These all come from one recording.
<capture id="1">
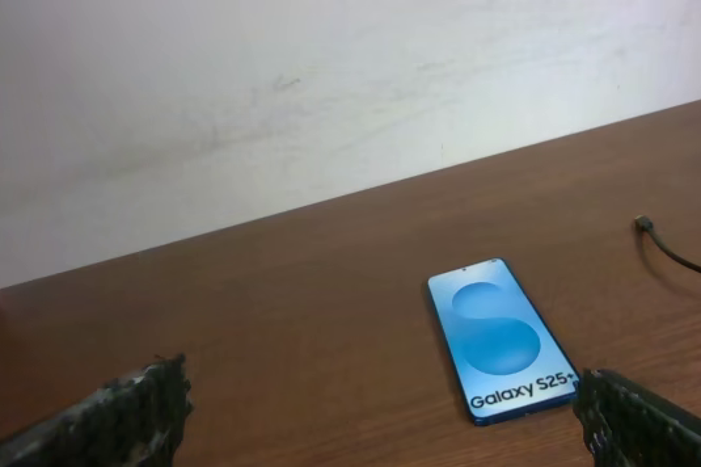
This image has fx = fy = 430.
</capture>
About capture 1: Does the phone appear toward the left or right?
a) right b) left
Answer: a)
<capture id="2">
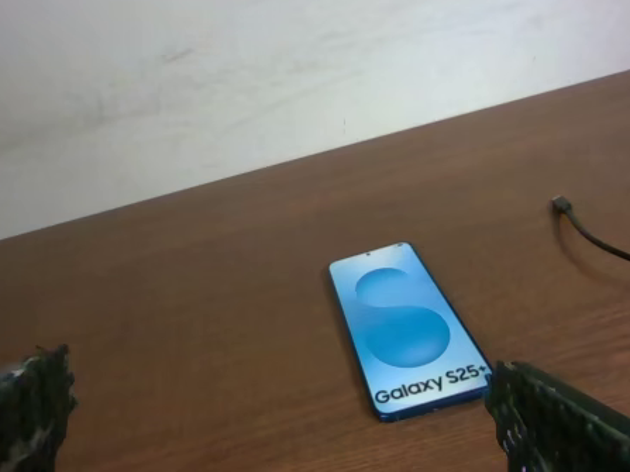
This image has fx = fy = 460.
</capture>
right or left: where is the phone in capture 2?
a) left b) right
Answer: b)
